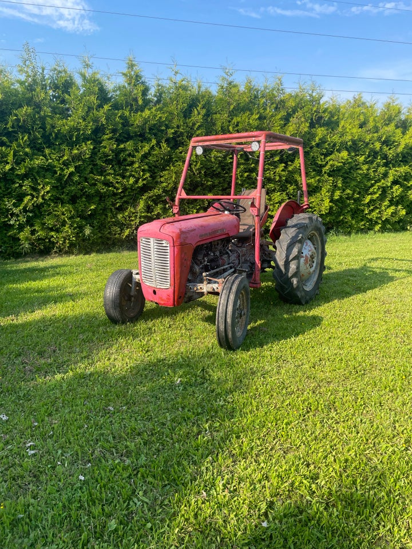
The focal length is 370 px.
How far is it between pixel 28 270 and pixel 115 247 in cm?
234

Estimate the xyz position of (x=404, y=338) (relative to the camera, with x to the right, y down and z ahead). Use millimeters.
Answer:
(1917, 621, 3607)

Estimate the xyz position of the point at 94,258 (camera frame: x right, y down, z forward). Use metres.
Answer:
(-2.29, -0.32, 7.64)

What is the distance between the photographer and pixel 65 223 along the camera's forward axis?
7.92 m

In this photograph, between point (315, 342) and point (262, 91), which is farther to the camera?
point (262, 91)

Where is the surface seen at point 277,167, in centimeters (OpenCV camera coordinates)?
(175, -262, 918)

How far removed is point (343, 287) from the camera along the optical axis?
5.29 m

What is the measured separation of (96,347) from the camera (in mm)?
3441

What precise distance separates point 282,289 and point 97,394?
95.2 inches

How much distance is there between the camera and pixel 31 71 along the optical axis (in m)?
7.97

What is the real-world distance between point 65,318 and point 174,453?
2.54 meters

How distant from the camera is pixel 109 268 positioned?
6680 mm

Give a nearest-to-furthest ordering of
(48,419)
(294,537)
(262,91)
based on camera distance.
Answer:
(294,537)
(48,419)
(262,91)

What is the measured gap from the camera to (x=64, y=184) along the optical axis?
789cm

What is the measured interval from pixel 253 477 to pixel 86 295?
3678mm

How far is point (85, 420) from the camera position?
2.41m

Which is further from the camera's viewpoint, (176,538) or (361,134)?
(361,134)

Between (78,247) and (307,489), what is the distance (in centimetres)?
733

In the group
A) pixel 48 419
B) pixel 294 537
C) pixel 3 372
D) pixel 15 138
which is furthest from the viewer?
pixel 15 138

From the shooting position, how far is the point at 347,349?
11.1ft

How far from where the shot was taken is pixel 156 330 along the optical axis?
3.82 metres

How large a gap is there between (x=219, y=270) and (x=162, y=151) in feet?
17.3

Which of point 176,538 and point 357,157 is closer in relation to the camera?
point 176,538
